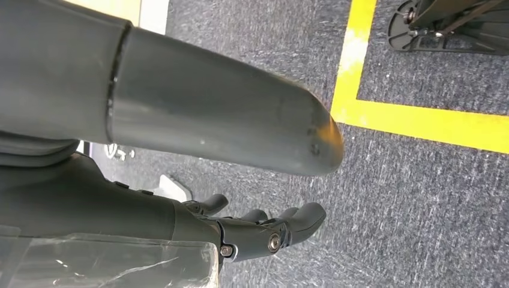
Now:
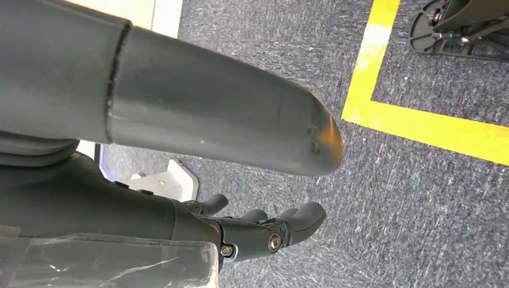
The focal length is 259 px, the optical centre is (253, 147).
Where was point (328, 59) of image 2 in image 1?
[312, 63]
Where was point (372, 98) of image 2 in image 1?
[357, 97]
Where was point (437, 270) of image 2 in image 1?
[435, 261]
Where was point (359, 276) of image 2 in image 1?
[359, 275]
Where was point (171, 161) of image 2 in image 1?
[162, 177]
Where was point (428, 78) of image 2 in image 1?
[408, 74]
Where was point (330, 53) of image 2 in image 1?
[314, 58]
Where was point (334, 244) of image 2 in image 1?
[332, 245]
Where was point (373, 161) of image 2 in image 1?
[363, 158]
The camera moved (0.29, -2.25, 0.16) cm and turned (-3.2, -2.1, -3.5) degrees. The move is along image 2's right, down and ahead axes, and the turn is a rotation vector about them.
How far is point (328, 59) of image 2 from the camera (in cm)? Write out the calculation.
In image 1: (312, 63)
Lens distortion: small
Without the rotation = (312, 63) rotated by (3.2, 2.1, 3.5) degrees = (329, 50)
Parallax in y = 50 - 59 = -9 px, too small to triangulate
Estimated depth ~ 64.1 cm
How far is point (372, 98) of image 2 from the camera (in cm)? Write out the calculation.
In image 1: (357, 97)
Lens distortion: small
Without the rotation = (357, 97) rotated by (3.2, 2.1, 3.5) degrees = (373, 88)
Parallax in y = 88 - 98 = -10 px
Pixels from centre = 88 - 147 = -59 px
Depth = (focal length * move down - pixels from centre * move ahead) / parallax = (259 * (-2.25) - (-59) * 0.16) / (-10) = (-582.75 - (-9.44)) / (-10) = -573.31 / (-10) = 57.3 cm
